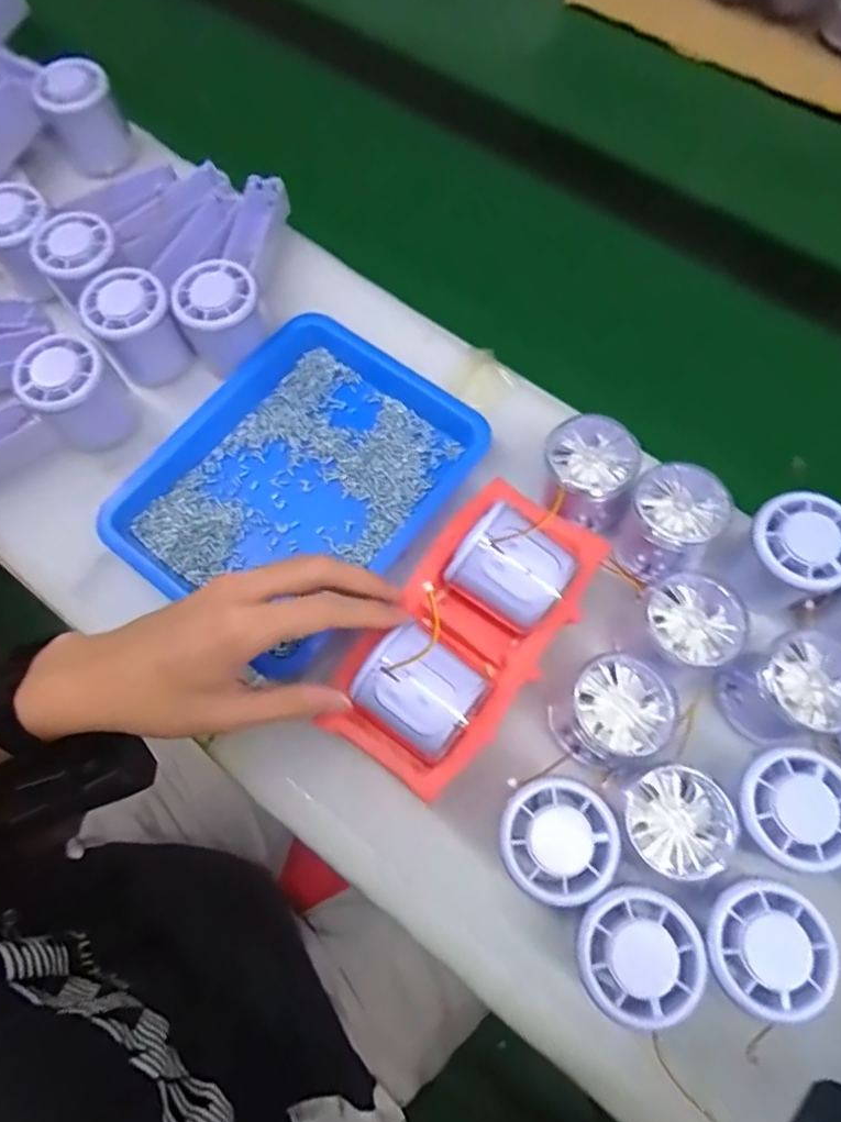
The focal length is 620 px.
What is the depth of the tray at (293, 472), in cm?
41.7
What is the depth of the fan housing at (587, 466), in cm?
39.1
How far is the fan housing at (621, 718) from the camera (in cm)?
34.7
